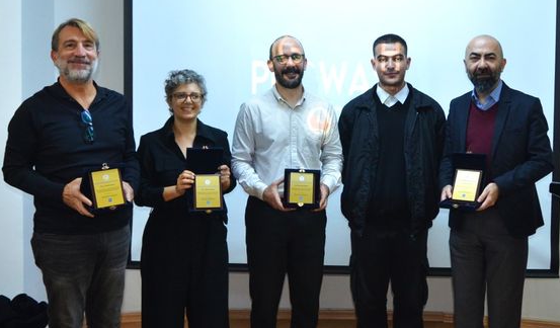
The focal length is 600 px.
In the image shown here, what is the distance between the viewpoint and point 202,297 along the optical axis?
2.84 metres

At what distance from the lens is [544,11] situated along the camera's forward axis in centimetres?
405

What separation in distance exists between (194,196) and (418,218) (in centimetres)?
118

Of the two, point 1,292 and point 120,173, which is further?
point 1,292

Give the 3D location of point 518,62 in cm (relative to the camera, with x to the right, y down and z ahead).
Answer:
(162, -69, 410)

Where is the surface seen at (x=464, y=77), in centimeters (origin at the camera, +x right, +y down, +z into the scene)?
(127, -60, 418)

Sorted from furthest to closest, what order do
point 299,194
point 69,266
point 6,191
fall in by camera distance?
point 6,191 > point 299,194 > point 69,266

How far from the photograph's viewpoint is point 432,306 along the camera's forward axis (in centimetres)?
450

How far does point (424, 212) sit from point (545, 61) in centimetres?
169

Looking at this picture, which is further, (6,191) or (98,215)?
(6,191)

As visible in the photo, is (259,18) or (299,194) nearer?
(299,194)

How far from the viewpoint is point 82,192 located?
2434 millimetres

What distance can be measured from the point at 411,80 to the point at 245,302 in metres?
2.04

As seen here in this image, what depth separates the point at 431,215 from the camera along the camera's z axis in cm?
318

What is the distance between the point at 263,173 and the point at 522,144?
4.23 ft

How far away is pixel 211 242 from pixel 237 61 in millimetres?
1776

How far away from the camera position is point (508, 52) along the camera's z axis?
4109 millimetres

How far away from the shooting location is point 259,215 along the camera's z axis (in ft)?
10.1

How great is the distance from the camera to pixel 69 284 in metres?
2.46

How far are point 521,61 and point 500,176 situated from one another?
151cm

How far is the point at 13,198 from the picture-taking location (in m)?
3.80

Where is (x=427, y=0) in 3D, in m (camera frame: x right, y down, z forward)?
(1.01, -1.12, 4.15)

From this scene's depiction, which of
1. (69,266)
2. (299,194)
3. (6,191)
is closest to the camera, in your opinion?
(69,266)
